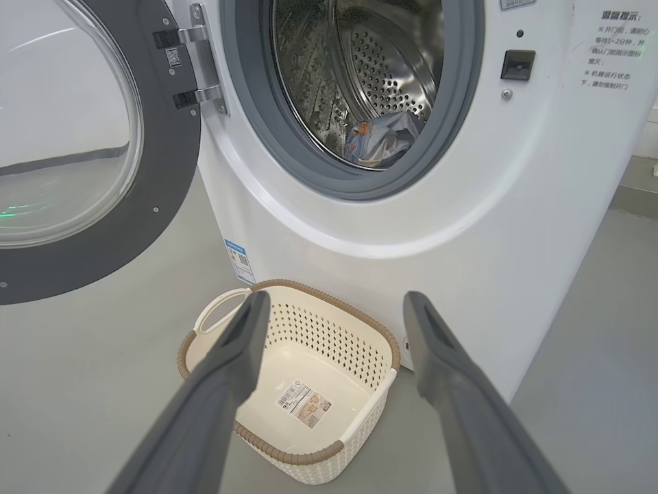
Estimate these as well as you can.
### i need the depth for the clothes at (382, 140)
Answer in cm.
Around 50.8 cm

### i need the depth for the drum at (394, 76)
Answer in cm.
Around 62.9 cm

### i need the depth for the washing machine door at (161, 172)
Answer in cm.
Around 44.0 cm

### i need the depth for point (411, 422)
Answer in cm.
Around 46.5 cm

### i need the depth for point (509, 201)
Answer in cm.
Around 28.7 cm

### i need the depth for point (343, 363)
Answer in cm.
Around 54.1 cm

